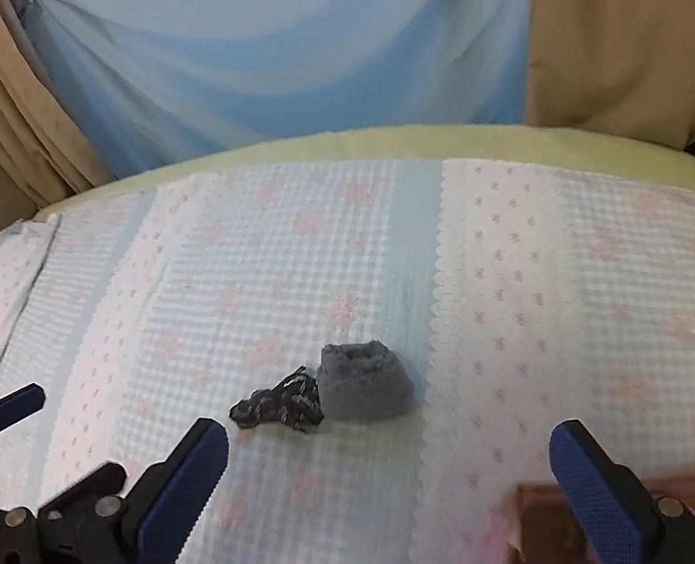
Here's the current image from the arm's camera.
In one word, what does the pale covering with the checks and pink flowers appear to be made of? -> Fabric
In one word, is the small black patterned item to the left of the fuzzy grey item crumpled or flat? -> Crumpled
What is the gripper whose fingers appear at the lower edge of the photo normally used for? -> It is normally used for grasping and holding objects.
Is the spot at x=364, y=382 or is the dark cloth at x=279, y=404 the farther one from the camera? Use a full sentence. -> Seen from the camera, of the spot at x=364, y=382 and the dark cloth at x=279, y=404 the further one is the dark cloth.
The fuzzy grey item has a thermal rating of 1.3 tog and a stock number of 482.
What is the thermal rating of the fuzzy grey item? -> The thermal rating of the fuzzy grey item is 1.3 tog.
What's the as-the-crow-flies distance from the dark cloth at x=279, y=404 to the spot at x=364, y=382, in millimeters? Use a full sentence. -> The vector from the dark cloth at x=279, y=404 to the spot at x=364, y=382 has a length of 119 mm.
